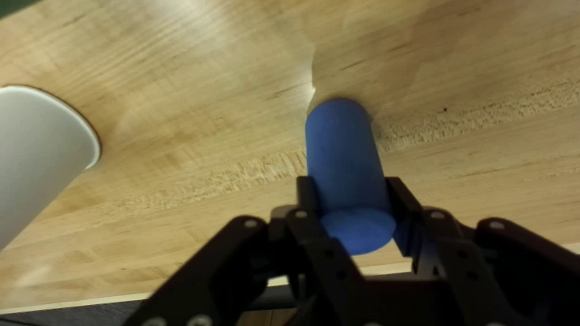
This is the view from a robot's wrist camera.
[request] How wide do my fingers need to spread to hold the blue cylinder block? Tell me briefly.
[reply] roughly 3.4 cm
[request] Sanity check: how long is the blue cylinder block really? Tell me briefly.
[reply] About 8.3 cm, I think.
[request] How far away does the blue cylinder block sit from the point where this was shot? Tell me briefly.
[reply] Roughly 15.7 cm.
